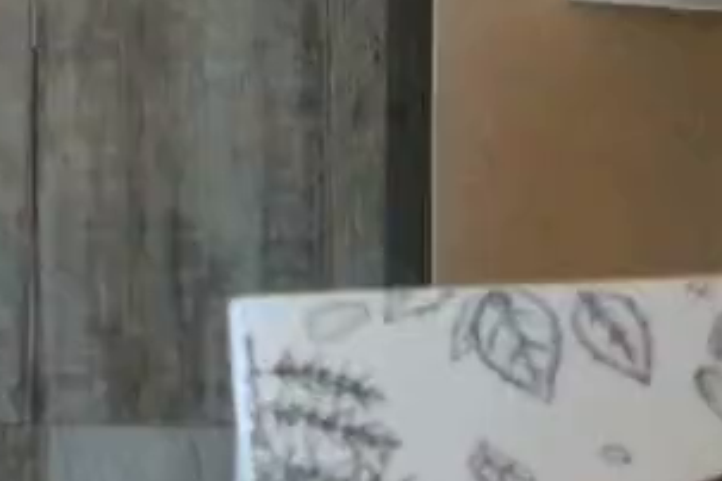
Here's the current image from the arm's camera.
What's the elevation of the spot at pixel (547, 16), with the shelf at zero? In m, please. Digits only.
0.000
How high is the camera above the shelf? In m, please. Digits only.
0.340
